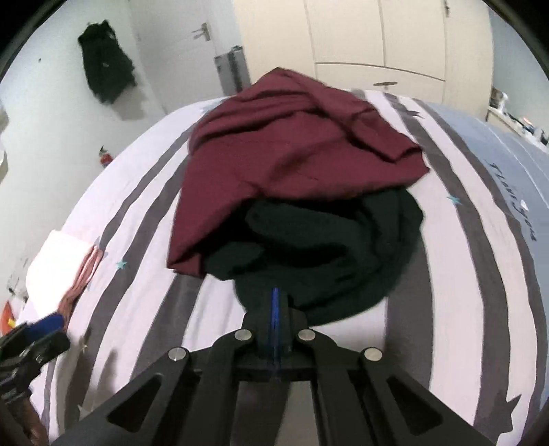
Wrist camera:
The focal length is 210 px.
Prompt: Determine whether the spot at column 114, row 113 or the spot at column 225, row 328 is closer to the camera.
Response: spot at column 225, row 328

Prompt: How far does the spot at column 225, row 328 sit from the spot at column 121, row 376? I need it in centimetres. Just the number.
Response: 12.8

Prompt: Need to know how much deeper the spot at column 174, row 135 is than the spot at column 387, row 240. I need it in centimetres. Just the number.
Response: 36.5

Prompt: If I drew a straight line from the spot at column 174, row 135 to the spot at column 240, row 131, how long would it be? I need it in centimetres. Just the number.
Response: 40.4

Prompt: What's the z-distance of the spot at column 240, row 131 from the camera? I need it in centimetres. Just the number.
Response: 24.2

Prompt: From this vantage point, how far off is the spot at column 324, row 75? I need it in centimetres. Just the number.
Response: 88.4

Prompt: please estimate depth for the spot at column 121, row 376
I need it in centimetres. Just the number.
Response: 13.1

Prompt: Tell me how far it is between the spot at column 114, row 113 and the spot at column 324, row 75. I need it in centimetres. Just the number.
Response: 181.9

